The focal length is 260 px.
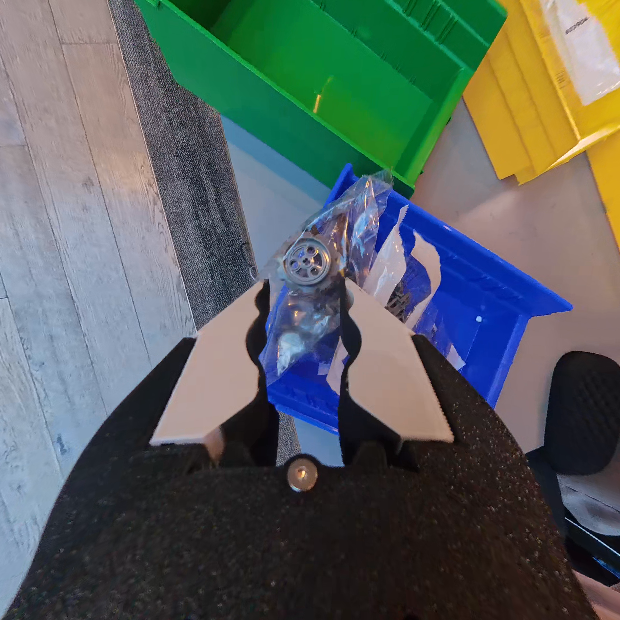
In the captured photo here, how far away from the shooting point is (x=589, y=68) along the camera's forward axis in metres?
0.35

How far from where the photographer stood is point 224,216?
0.93 meters

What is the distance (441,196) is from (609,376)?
0.38 meters

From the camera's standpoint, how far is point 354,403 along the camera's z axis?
0.07 m

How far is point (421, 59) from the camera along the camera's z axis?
314 millimetres

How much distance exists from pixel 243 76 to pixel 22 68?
1166mm

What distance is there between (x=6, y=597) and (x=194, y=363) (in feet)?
4.74

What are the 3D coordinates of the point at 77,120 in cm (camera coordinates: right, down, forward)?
(-74.7, -61.1, 83.7)

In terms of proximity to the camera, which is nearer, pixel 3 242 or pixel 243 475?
pixel 243 475

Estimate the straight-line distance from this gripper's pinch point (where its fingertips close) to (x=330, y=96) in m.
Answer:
0.30

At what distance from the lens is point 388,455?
6.6cm

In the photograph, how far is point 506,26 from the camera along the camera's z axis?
0.917 ft

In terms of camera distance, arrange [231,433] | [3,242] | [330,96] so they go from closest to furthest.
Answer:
[231,433] → [330,96] → [3,242]

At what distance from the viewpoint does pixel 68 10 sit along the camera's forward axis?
0.83 metres

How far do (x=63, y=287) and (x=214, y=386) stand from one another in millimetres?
1076

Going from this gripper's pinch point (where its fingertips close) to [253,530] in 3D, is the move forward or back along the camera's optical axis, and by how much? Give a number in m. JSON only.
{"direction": "back", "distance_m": 0.108}

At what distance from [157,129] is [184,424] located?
3.778 feet

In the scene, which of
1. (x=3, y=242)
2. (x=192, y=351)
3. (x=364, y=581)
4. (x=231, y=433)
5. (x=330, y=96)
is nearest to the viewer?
(x=364, y=581)

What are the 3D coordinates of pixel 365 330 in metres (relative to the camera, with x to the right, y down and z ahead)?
(0.021, 0.008, 0.098)

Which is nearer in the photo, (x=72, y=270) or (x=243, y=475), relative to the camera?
(x=243, y=475)

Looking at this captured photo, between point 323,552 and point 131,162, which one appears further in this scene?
point 131,162

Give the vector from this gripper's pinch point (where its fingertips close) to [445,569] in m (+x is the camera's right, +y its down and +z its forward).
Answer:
(0.021, 0.055, -0.112)

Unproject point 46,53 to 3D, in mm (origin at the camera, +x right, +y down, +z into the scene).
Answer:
(-829, -808, 820)

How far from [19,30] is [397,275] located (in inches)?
56.16

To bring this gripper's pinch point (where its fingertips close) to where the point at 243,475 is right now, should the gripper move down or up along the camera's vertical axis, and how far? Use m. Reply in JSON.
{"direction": "down", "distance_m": 0.047}

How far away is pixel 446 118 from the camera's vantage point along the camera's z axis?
29.9 centimetres

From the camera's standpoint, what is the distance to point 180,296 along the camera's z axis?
903mm
